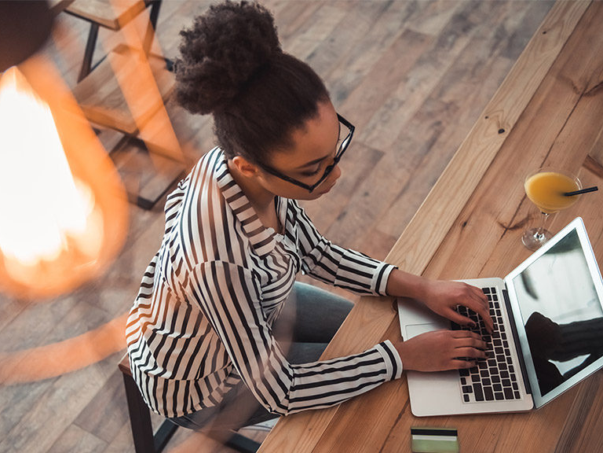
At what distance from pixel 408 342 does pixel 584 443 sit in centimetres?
56

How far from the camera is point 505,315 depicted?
1.25 meters

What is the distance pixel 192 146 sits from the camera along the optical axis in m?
2.72

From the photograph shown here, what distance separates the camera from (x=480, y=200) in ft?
4.79

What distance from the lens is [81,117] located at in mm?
2379

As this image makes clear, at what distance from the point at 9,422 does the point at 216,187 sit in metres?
1.33

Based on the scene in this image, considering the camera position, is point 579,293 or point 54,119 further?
point 54,119

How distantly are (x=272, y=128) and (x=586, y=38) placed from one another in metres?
1.25

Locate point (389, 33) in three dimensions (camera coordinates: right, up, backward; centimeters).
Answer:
(45, 99, -322)

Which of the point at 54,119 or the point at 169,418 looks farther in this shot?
the point at 54,119

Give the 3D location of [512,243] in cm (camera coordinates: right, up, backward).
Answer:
(47, -4, -138)

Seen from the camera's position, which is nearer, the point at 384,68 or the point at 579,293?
the point at 579,293

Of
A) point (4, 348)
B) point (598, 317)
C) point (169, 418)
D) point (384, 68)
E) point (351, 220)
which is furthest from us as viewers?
point (384, 68)

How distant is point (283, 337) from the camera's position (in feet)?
5.02

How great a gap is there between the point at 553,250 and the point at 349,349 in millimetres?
446

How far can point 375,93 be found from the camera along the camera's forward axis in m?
2.93

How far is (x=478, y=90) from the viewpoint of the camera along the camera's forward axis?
9.56 ft

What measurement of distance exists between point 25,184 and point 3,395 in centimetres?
79

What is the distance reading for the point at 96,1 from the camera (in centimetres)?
243

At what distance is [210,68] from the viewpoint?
3.08 feet

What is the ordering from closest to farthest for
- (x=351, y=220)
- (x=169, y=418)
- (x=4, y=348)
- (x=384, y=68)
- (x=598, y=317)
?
1. (x=598, y=317)
2. (x=169, y=418)
3. (x=4, y=348)
4. (x=351, y=220)
5. (x=384, y=68)

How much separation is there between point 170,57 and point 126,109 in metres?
0.93

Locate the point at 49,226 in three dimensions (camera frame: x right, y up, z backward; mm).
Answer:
(-890, -1, -2187)
